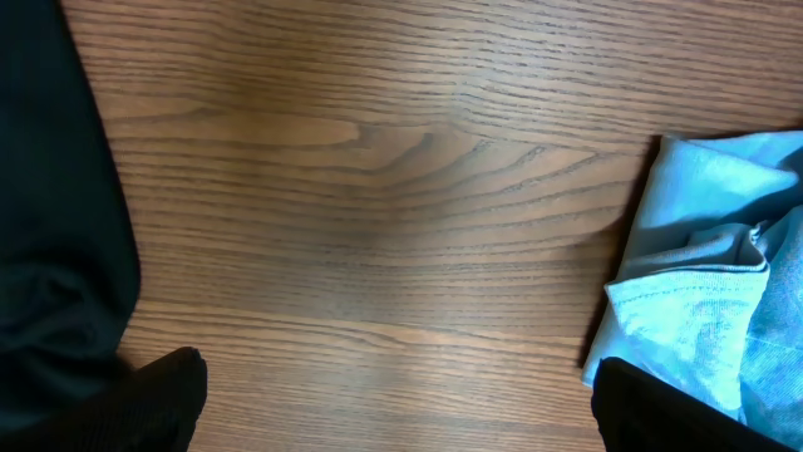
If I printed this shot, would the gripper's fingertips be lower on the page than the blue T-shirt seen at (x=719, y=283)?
Yes.
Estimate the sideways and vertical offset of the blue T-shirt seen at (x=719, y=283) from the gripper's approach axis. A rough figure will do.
Right 15 cm, then down 4 cm.
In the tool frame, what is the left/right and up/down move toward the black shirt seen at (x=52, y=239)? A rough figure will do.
Left 20 cm, then down 3 cm.
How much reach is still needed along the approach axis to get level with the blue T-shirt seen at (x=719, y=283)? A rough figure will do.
About 9 cm.
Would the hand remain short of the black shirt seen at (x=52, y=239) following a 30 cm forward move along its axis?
No.
